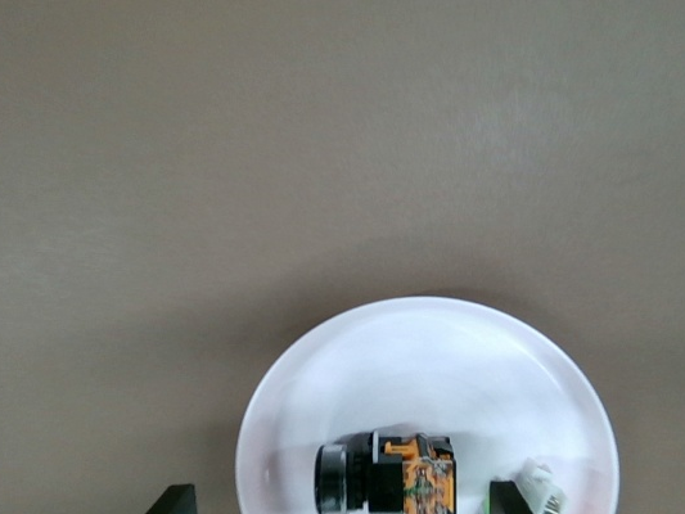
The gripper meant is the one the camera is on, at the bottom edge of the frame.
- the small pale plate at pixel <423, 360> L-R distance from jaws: Right 0.035m.
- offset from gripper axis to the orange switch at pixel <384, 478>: Right 0.016m and down 0.027m.
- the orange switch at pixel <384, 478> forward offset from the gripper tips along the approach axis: 0.065m.
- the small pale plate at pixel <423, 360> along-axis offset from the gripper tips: 0.084m.
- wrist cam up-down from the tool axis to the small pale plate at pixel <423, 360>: Up 0.026m.
